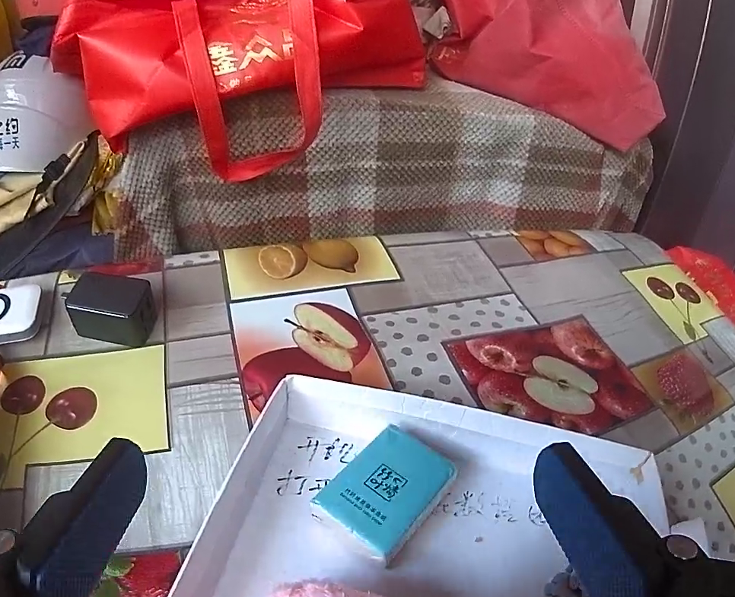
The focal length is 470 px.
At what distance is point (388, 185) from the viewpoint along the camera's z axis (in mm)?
561

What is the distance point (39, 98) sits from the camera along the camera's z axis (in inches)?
17.34

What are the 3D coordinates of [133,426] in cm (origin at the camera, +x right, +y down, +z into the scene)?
(-15.5, 8.4, 27.6)

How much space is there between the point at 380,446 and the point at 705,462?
0.284 metres

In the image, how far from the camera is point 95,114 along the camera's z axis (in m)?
0.414

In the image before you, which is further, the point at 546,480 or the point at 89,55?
the point at 89,55

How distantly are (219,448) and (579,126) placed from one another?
0.556 m

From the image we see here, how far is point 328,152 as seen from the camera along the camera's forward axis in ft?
1.700

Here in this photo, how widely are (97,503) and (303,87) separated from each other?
1.370 feet

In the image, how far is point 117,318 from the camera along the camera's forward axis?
1.019ft

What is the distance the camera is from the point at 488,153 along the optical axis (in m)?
0.559

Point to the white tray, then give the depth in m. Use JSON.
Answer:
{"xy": [192, 584], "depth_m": 0.179}

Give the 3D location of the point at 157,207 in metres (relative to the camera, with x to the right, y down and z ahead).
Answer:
(-0.243, -0.109, 0.500)

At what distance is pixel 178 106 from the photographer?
412mm

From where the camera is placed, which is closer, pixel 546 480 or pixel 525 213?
pixel 546 480

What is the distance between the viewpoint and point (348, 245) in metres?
0.463

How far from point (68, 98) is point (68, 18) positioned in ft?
0.463

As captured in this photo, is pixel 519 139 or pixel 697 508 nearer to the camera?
pixel 697 508
